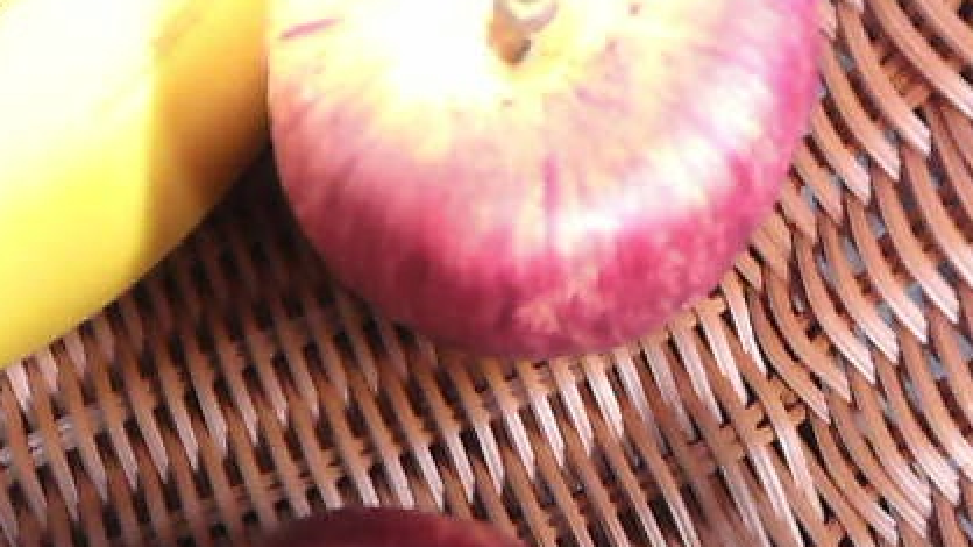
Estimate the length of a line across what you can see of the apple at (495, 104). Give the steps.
Physical size: about 6.4 cm
Edge pixels: (268, 104), (815, 104)
Size in the image = 815 - 268 = 547 px
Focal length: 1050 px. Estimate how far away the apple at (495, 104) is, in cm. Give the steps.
Depth = focal length * physical size / size in the image = 1050 * 6.4 / 547 = 12.3 cm
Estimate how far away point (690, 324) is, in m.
0.17
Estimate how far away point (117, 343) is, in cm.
18.2
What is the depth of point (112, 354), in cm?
18.1
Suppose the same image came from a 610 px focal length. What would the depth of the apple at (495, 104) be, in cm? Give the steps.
Depth = focal length * physical size / size in the image = 610 * 6.4 / 547 = 7.1 cm
